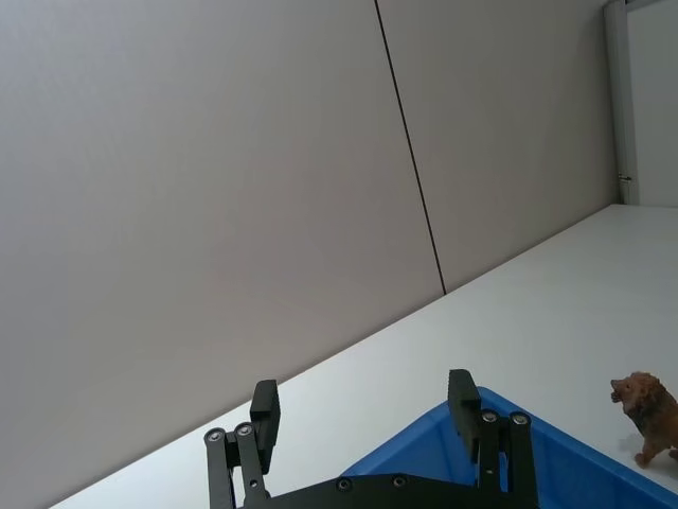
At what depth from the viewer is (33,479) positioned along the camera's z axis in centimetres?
41.8

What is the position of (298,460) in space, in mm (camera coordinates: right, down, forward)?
(-42, 207, 405)

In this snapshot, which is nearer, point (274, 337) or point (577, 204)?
point (274, 337)

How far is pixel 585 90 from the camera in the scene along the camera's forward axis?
71.7 centimetres

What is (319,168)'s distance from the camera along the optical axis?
1.714ft

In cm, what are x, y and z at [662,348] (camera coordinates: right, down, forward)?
(32.6, 10.1, 41.9)

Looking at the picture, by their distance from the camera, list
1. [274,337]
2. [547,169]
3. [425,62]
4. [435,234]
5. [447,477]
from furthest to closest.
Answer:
1. [547,169]
2. [435,234]
3. [425,62]
4. [274,337]
5. [447,477]

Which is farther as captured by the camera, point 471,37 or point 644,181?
point 644,181

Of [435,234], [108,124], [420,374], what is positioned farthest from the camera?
[435,234]

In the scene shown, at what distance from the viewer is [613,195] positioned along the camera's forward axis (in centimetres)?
80.5

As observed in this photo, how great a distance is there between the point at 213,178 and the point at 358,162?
7.35 inches

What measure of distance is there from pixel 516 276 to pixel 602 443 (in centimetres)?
33.0

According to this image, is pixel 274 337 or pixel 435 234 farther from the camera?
pixel 435 234

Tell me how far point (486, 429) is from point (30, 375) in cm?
44.5

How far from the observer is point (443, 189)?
616 millimetres

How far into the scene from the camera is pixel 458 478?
1.056 ft

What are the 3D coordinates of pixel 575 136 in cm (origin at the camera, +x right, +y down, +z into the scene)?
(41.1, -19.6, 72.5)

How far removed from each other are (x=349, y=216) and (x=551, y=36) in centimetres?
45.4

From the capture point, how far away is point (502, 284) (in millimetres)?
626

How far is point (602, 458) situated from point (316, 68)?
46.8 cm

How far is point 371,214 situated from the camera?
56.4 cm

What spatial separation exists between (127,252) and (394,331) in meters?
0.350

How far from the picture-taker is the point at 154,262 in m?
0.445
